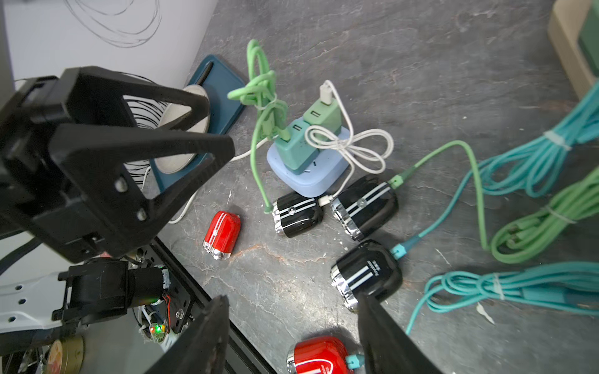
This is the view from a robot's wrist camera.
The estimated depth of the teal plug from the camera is 21.8cm.
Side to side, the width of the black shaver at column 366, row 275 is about 6.7cm.
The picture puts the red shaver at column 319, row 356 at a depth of 22.5cm.
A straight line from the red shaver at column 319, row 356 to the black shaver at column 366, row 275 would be 9.7cm long.
